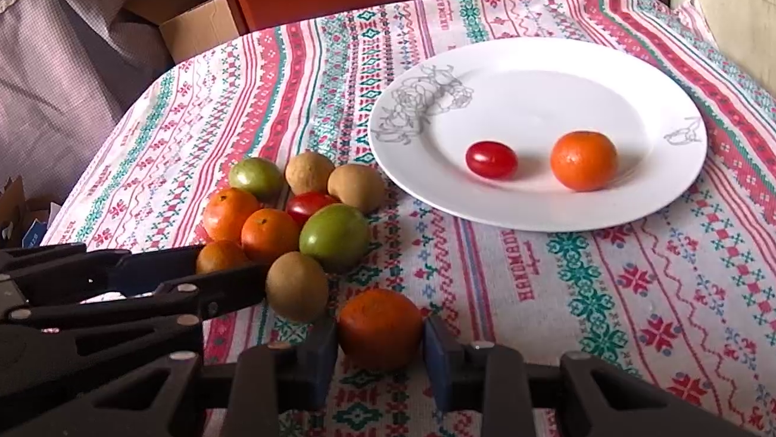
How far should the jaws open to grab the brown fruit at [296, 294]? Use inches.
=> 1.0 in, roughly.
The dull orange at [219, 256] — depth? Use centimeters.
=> Looks like 19.5 cm.
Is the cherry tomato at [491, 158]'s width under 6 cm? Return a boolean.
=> true
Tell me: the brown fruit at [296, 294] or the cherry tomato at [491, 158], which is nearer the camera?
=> The brown fruit is closer to the camera.
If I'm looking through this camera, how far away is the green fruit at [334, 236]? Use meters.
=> Roughly 0.196 m from the viewpoint.
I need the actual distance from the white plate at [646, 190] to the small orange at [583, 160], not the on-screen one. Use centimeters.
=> About 3.5 cm apart.
